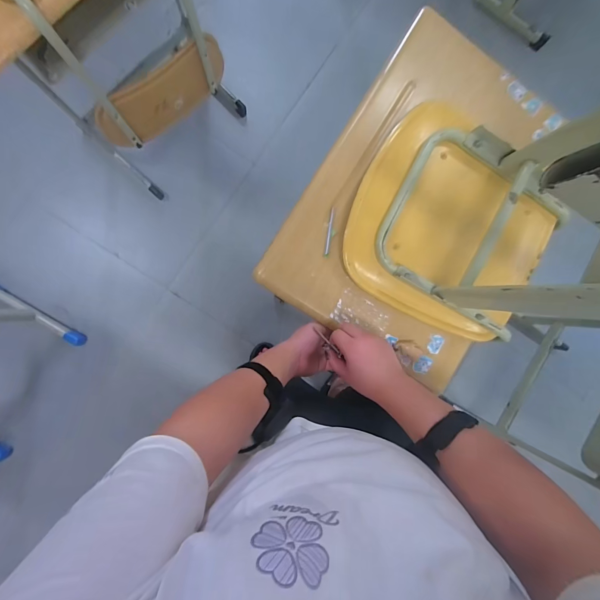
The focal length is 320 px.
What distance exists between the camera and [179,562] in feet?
0.662

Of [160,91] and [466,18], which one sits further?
[466,18]

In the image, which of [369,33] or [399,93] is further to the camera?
[369,33]

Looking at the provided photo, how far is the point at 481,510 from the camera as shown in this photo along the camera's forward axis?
31.8cm

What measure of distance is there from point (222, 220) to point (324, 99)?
0.678 m

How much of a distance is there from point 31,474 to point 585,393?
244.5 centimetres

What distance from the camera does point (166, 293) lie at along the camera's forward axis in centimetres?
130.1

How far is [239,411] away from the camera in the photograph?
0.386 meters

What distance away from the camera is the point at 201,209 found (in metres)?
1.283

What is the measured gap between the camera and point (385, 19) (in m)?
1.405

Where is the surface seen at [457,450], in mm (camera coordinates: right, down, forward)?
(174, 166, 353)

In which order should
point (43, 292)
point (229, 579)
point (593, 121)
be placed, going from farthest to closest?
point (43, 292) → point (593, 121) → point (229, 579)

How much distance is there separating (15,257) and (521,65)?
8.071ft

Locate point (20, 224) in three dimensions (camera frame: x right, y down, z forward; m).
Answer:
(-1.078, -0.293, 1.267)

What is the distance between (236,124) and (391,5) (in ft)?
2.819

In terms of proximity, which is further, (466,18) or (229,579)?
(466,18)

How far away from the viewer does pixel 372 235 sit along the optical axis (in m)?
0.542

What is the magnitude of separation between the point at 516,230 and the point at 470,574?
588mm

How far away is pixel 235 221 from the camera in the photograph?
1.304m

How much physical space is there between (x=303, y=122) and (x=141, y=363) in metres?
1.205

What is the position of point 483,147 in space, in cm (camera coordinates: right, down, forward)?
(31.1, -25.8, 55.0)

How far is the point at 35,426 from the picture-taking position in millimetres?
1280

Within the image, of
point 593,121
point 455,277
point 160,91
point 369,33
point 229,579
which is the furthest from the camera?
point 369,33
